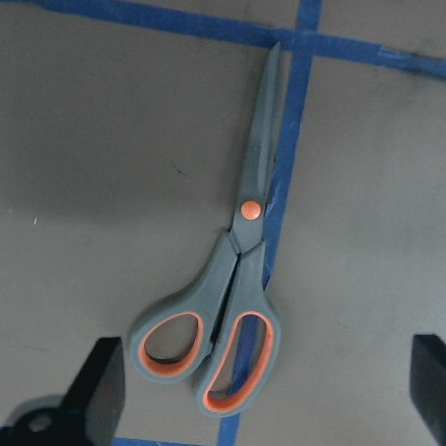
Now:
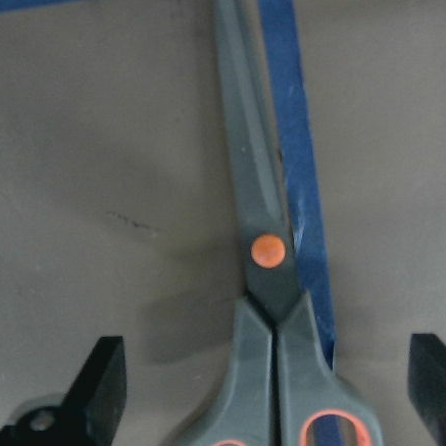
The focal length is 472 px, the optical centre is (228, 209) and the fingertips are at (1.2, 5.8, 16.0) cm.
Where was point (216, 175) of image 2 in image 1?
[235, 158]
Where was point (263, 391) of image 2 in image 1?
[221, 290]
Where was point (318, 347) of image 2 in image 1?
[260, 275]
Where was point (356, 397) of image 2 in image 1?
[273, 310]
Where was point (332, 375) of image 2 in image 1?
[263, 293]
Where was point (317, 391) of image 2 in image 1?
[252, 299]
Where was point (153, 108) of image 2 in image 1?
[212, 109]
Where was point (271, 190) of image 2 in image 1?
[263, 176]
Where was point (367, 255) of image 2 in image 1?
[305, 231]
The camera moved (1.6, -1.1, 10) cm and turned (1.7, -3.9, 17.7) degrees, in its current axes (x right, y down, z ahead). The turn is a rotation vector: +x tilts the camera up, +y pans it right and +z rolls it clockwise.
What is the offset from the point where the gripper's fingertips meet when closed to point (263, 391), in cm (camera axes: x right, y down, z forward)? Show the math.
Match in image 1: (221, 290)
Lens distortion: small
With the camera's turn undone = (221, 290) rotated by (-1.7, 3.9, -17.7) degrees = (280, 298)
Shift in y = 298 − 391 = -93 px
Pixels from centre = 298 − 209 = 89 px
Depth = (focal length × move down − pixels from centre × move ahead) / shift = (472 × (-1.1) − 89 × 10) / (-93) = (-519.2 − 890) / (-93) = -1409.2 / (-93) = 15.2 cm
Right of the camera = (x − centre x) × depth / focal length = (263 − 228) × 15.2 / 472 = 1.1 cm
Down from the camera = (y − centre y) × depth / focal length = (391 − 209) × 15.2 / 472 = 5.9 cm
Offset = (right, down, depth) − fingertips = (1.1, 5.9, 15.2) − (1.2, 5.8, 16.0) = (-0.1, 0.1, -0.8) cm
Would closing now pinch that exact spot? yes
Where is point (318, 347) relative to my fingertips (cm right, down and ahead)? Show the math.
Match in image 1: (260, 275)
Lens distortion: small
With the camera's turn undone = (260, 275) rotated by (-1.7, 3.9, -17.7) degrees = (313, 272)
Shift in y = 272 − 347 = -75 px
Pixels from centre = 272 − 209 = 63 px
Depth = (focal length × move down − pixels from centre × move ahead) / shift = (472 × (-1.1) − 63 × 10) / (-75) = (-519.2 − 630) / (-75) = -1149.2 / (-75) = 15.3 cm
Right of the camera = (x − centre x) × depth / focal length = (318 − 228) × 15.3 / 472 = 2.9 cm
Down from the camera = (y − centre y) × depth / focal length = (347 − 209) × 15.3 / 472 = 4.5 cm
Offset = (right, down, depth) − fingertips = (2.9, 4.5, 15.3) − (1.2, 5.8, 16.0) = (1.7, -1.3, -0.7) cm
Would closing now pinch that exact spot? maybe
